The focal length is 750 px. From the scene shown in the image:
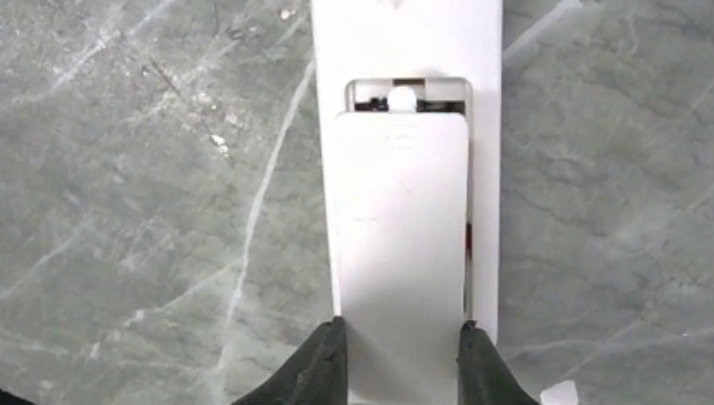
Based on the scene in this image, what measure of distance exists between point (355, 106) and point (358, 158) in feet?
0.05

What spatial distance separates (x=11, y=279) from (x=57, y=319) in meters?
0.01

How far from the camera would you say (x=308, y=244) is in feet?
0.59

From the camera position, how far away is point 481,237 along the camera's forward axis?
0.15m

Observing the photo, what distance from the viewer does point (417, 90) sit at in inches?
5.64

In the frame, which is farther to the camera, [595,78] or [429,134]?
[595,78]

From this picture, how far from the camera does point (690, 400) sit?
0.18 meters

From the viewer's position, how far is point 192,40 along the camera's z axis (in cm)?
16.6

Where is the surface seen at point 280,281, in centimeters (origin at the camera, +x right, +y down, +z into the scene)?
(-1.8, 1.9, 18.3)

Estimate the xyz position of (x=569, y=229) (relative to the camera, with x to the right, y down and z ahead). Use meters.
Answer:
(0.049, 0.006, 0.170)

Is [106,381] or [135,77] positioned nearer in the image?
[135,77]

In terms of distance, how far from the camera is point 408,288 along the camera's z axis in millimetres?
142

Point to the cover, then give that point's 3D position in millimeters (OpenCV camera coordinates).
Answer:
[403, 253], at (9, 10, 139)

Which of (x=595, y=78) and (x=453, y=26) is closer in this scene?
(x=453, y=26)

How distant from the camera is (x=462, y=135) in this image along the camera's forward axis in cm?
13.0

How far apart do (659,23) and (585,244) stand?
0.05 metres

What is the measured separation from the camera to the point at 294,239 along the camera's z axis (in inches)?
7.04

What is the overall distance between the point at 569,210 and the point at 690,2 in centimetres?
5.1
